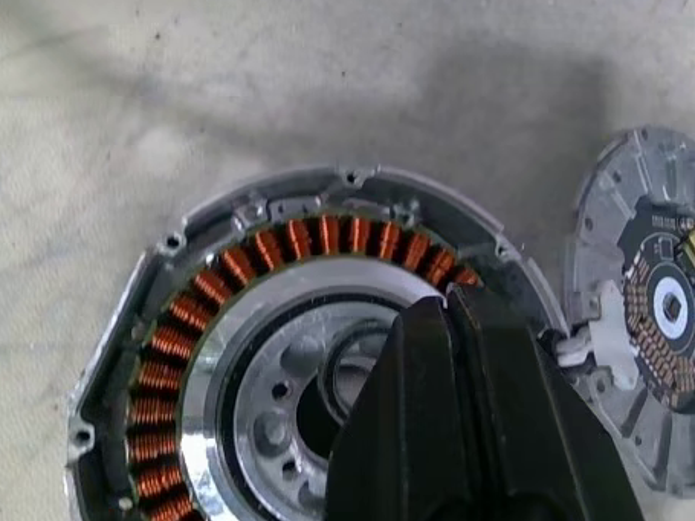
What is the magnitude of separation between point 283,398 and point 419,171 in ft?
0.211

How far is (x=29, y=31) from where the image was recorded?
0.412 ft

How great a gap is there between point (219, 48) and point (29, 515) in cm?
10.1

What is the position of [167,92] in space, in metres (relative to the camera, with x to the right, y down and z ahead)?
(-0.038, -0.036, 0.131)

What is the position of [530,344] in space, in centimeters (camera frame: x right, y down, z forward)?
(2.3, 1.1, 7.4)

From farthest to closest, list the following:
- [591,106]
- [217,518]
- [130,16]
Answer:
1. [591,106]
2. [130,16]
3. [217,518]

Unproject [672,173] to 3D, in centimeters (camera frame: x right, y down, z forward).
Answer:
(8.5, -2.3, 15.1)

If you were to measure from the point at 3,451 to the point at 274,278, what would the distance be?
61 mm

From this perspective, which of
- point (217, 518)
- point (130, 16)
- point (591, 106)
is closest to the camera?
point (217, 518)

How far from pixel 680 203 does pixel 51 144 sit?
5.88 inches

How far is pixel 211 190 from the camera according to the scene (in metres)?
0.132

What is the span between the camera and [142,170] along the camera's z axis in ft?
0.421

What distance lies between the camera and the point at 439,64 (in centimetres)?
14.9

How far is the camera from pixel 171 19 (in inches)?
5.24

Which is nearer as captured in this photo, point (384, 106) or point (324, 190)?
point (324, 190)

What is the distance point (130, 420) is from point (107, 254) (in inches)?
1.42

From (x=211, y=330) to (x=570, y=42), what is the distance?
0.405 feet

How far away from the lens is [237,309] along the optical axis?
4.28 inches

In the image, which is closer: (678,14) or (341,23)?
(341,23)

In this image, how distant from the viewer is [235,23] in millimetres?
137

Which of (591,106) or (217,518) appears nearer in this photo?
(217,518)

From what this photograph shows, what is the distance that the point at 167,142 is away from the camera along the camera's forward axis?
0.130 meters

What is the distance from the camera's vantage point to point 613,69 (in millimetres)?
164
